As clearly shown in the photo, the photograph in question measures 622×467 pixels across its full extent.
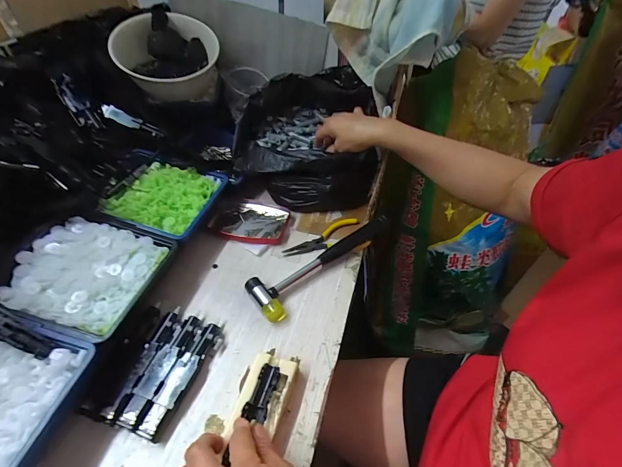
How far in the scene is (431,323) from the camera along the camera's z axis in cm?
83.6

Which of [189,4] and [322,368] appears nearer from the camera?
[322,368]

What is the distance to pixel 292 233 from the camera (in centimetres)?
48.8

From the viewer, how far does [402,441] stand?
421 millimetres

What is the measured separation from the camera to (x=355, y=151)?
46.6 cm

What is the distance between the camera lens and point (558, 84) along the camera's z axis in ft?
5.123

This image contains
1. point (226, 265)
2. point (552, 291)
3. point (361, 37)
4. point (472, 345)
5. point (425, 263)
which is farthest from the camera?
point (472, 345)

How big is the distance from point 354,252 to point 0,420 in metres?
0.403

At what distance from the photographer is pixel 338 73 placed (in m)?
0.566

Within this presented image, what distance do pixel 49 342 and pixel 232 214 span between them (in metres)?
0.283

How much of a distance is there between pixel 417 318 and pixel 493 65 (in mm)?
608

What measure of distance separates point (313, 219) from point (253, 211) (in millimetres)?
101

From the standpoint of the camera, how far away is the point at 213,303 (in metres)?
0.404

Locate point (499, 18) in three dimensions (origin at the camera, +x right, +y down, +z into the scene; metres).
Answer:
(0.499, -0.569, 0.828)

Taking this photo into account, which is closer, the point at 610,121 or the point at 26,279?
the point at 26,279

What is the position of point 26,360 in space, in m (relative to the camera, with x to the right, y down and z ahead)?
(-0.264, 0.118, 0.290)

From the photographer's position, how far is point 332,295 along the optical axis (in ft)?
1.362

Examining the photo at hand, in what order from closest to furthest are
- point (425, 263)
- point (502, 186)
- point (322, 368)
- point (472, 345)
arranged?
point (322, 368) < point (502, 186) < point (425, 263) < point (472, 345)

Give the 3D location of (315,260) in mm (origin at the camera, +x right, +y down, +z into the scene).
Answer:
(6, 38, 429)

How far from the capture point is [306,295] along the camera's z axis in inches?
16.28

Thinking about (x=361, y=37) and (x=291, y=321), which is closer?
(x=291, y=321)

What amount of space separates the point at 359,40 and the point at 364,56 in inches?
1.06

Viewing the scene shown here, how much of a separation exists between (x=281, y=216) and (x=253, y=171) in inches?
3.32
